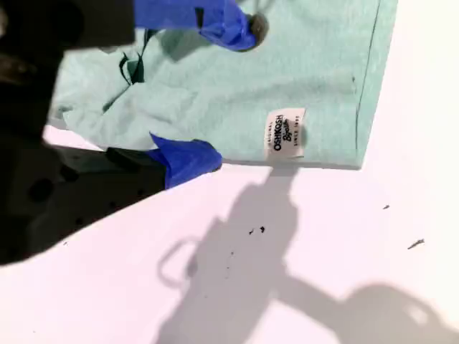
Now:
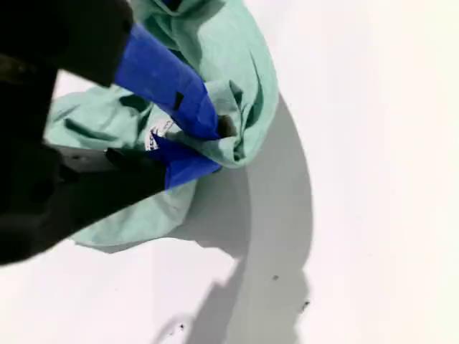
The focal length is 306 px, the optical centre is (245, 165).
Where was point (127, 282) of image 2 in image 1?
[199, 193]
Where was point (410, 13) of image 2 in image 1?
out of view
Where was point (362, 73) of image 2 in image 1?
out of view
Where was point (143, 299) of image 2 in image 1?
[215, 213]
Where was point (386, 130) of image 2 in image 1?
out of view
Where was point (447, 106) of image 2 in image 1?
out of view
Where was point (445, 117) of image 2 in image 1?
out of view
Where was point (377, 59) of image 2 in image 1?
out of view
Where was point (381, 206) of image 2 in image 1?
out of view
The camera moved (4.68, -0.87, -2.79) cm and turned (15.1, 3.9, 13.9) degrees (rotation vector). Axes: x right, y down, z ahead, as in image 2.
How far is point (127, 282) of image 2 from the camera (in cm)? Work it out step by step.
Match in image 1: (199, 193)
Lens distortion: too large to triangulate
Estimated depth ≈ 20.2 cm
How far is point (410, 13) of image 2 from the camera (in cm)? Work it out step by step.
Match in image 1: out of view, so can't triangulate
Estimated depth ≈ 14.2 cm
